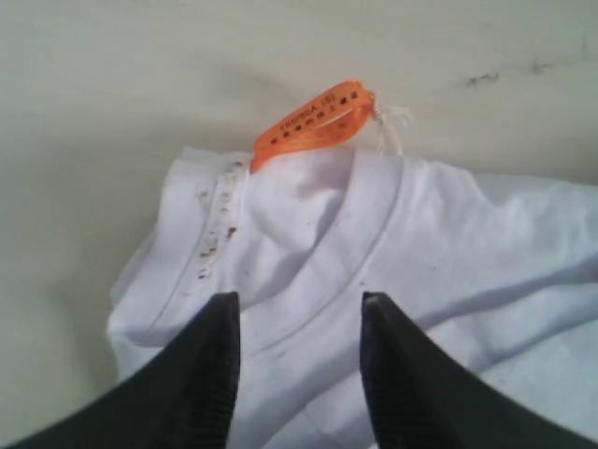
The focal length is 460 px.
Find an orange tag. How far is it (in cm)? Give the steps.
Location: (312, 121)
Endpoints: (254, 151), (375, 98)
Span in pixels = √((375 - 254)² + (151 - 98)²) = 132 px
Actual span ≈ 4.4 cm
Distance from the camera = focal length × actual span / span in pixels = 460 × 4.4 / 132 = 15.3 cm
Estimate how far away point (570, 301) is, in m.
0.154
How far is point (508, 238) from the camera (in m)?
0.153
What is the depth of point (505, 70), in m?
0.198
